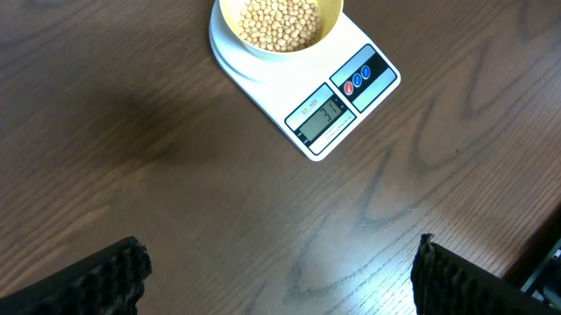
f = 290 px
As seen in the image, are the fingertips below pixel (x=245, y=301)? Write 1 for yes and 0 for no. 0
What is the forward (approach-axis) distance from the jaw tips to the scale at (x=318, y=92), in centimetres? 25.6
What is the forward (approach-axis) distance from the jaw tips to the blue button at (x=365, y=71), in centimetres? 27.7
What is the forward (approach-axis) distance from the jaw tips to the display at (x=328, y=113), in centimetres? 24.6
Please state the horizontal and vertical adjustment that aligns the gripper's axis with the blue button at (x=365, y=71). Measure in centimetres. right 9.7, then up 1.6
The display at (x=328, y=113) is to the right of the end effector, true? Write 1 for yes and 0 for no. 1
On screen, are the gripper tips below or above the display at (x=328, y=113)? below
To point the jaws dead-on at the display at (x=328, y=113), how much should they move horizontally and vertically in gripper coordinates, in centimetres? right 5.2, then down 2.6
